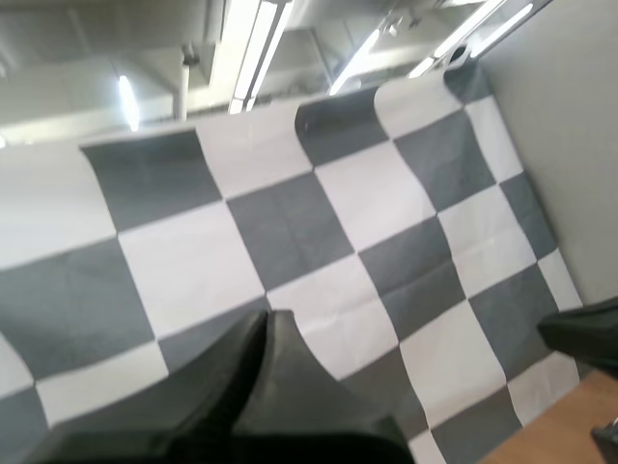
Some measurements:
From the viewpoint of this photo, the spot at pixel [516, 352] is 644 millimeters away.
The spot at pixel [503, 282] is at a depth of 656 millimeters.
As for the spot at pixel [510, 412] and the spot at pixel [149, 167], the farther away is the spot at pixel [510, 412].
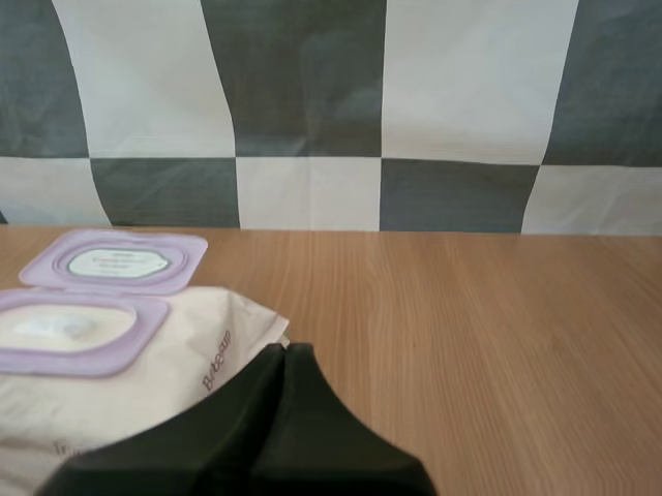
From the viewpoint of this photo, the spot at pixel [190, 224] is 452 millimeters away.
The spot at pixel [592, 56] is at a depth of 338 millimeters.
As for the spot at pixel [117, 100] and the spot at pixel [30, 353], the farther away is the spot at pixel [117, 100].
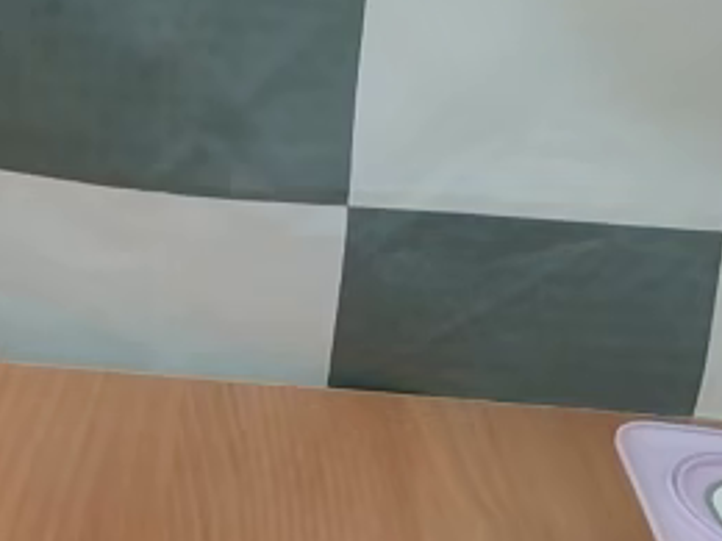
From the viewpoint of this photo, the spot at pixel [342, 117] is 428 millimeters away.
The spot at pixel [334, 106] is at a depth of 427 millimeters.
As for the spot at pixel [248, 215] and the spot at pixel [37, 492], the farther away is the spot at pixel [248, 215].
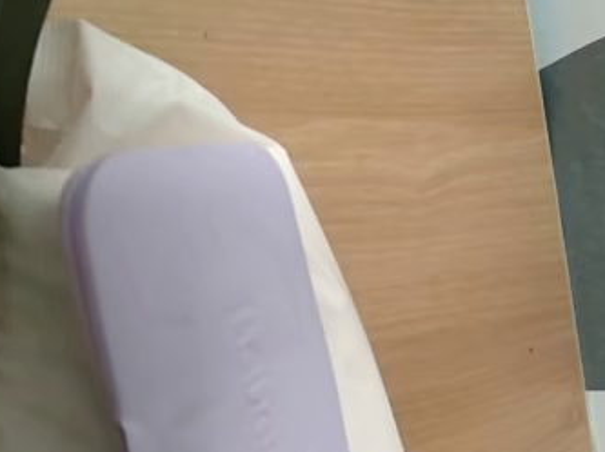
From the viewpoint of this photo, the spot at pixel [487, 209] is 313 millimeters away.
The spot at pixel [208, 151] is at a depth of 133 millimeters.
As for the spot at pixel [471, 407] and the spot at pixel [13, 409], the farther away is the spot at pixel [471, 407].
